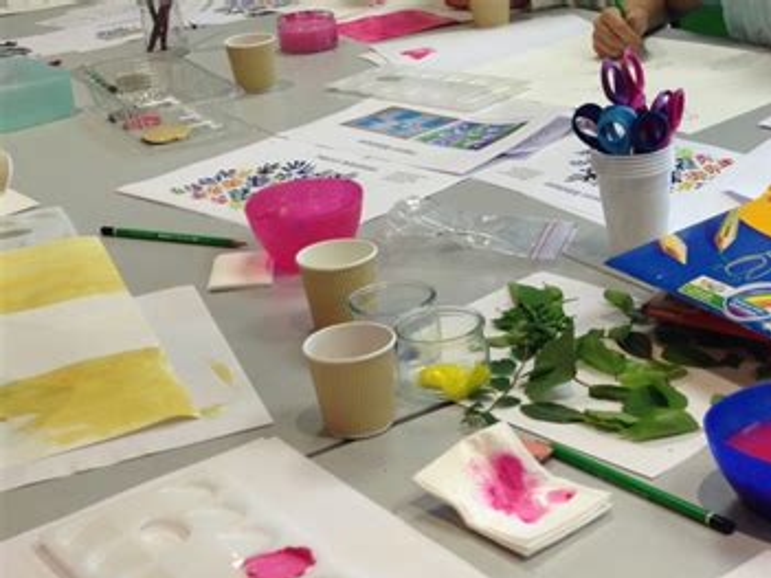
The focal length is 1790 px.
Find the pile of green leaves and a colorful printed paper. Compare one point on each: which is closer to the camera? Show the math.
Pile of green leaves: at (572, 354), depth ~ 123.4 cm
Colorful printed paper: at (282, 165), depth ~ 170.7 cm
Compare the depths: 123.4 < 170.7
Closer to the camera: pile of green leaves
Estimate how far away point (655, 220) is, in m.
1.393
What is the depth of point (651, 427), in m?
1.164
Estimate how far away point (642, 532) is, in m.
1.081
